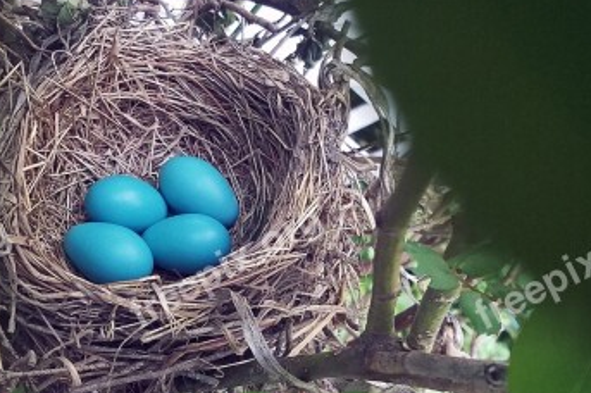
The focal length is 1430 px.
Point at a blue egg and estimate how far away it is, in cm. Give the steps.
Pixel: (107, 252)
Opposite edges: (64, 240), (152, 266)
Size in the image = √((152 - 64)² + (266 - 240)²) = 92 px
Physical size ≈ 2.7 cm
Depth = focal length × physical size / size in the image = 1430 × 2.7 / 92 = 42.0 cm
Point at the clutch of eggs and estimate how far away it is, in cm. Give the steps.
Pixel: (154, 223)
Opposite edges: (66, 252), (236, 197)
Size in the image = √((236 - 66)² + (252 - 197)²) = 179 px
Physical size ≈ 5.6 cm
Depth = focal length × physical size / size in the image = 1430 × 5.6 / 179 = 44.7 cm
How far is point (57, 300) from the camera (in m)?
0.390
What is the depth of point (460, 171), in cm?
15.2
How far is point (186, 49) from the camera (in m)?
0.447
